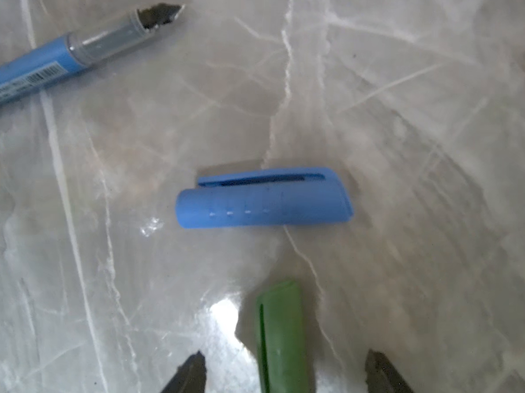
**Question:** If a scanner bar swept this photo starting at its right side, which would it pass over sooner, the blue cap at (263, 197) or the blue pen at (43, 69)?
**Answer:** the blue cap

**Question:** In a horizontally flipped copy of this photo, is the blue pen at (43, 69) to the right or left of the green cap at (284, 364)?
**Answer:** right

